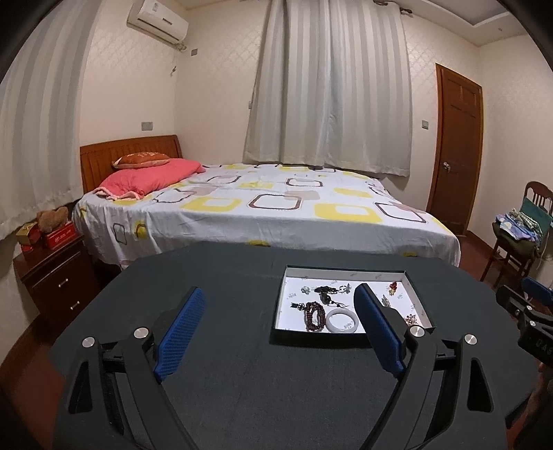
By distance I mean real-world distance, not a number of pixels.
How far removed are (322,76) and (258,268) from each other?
1892mm

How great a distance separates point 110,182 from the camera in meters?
1.039

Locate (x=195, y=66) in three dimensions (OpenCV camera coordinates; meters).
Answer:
(-0.930, -1.826, 1.689)

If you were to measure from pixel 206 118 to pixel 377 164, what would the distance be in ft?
6.016

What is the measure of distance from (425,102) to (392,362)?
255.5 cm

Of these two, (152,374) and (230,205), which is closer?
(152,374)

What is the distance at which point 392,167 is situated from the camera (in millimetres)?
1846

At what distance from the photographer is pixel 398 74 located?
56.34 inches

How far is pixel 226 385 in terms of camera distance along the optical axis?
0.868ft

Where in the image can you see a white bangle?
(342, 321)

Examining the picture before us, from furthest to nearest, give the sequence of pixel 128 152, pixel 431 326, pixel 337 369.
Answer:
pixel 128 152 > pixel 431 326 > pixel 337 369

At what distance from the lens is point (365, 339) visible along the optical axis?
330 millimetres

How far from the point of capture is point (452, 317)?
36.0 centimetres

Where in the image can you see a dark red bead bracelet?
[313,316]

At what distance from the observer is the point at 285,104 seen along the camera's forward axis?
68.68 inches

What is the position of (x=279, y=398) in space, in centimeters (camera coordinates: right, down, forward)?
(0.1, 25.2, 24.8)

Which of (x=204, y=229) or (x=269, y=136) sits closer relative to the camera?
(x=204, y=229)

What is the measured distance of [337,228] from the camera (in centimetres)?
71.9

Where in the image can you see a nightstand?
[51,273]

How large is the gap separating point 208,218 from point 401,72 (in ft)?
7.399
